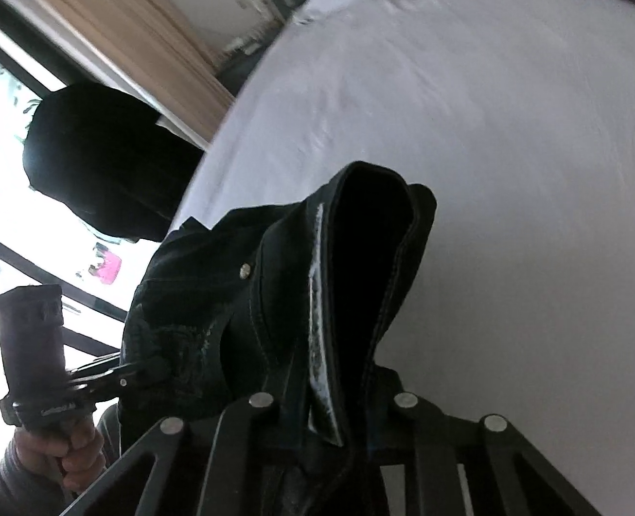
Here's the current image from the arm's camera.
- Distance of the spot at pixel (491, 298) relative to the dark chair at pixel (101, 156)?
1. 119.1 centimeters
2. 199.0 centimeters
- 1.
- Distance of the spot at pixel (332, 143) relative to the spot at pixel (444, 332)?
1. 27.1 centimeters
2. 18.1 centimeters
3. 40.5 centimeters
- 1.
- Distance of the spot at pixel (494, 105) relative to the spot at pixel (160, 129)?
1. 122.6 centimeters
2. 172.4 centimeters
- 1.
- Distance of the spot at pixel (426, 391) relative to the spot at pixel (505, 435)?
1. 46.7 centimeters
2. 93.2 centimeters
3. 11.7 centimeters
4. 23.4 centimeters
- 3.
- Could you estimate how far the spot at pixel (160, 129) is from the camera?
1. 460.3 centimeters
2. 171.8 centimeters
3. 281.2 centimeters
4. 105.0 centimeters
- 4.
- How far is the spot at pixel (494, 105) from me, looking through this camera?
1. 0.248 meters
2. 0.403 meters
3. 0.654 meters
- 1.
